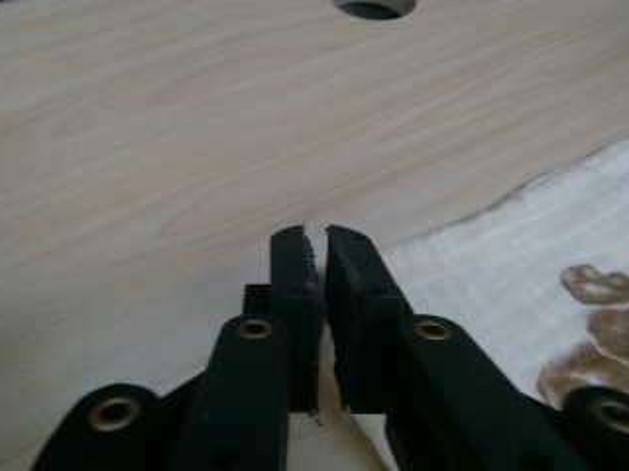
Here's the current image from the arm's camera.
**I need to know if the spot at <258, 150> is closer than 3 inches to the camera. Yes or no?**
no

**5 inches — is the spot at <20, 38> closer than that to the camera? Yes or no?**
no

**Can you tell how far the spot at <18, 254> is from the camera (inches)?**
5.6

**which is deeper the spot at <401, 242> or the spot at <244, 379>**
spot at <401, 242>

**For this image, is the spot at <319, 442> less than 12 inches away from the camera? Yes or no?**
yes

